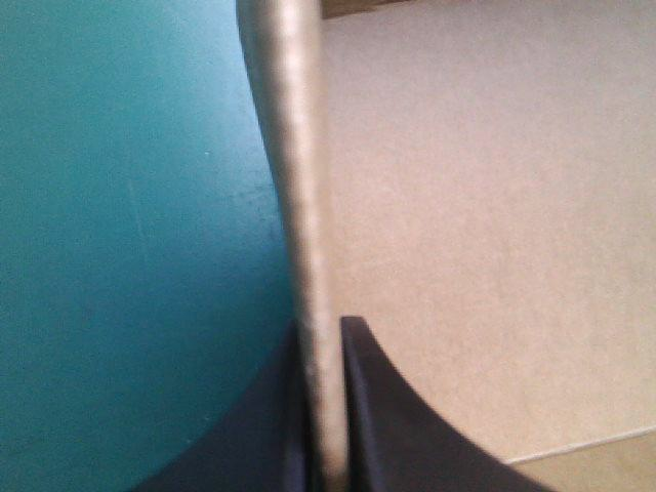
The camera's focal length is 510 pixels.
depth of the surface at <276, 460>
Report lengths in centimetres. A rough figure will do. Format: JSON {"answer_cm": 6}
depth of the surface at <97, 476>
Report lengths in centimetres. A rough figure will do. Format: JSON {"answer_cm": 24}
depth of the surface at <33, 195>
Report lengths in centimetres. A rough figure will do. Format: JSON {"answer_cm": 24}
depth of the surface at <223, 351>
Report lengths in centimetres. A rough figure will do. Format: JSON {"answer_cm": 25}
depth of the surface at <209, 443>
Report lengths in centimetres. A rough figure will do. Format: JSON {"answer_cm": 7}
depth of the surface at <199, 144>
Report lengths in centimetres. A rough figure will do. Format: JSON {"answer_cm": 25}
